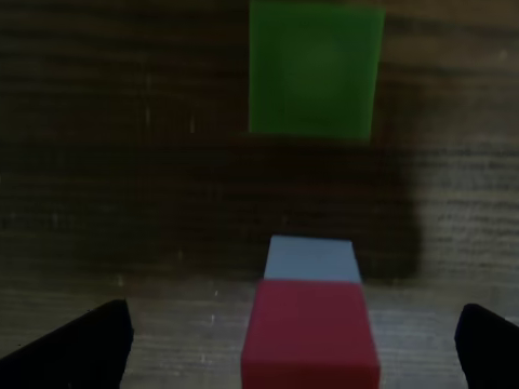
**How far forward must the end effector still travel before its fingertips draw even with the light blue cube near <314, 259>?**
11 millimeters

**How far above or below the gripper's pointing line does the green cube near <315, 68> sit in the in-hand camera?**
66 millimeters up

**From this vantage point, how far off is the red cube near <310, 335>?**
70 millimeters

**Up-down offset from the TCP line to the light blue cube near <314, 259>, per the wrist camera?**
14 millimeters up

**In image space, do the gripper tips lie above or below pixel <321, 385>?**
above

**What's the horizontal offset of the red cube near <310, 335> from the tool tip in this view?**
5 millimeters to the right

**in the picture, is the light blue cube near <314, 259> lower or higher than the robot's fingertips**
higher

